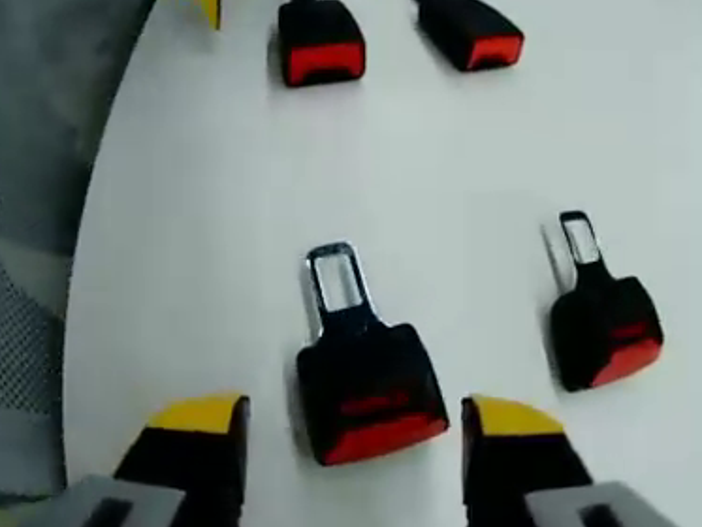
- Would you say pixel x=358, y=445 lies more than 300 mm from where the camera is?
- No.
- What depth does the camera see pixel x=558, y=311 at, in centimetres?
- 16.5 cm.
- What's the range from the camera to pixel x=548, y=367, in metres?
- 0.163 m.
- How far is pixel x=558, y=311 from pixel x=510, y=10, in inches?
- 10.6 in.
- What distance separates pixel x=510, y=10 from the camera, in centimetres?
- 27.7 cm.
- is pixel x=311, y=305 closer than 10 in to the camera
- Yes.
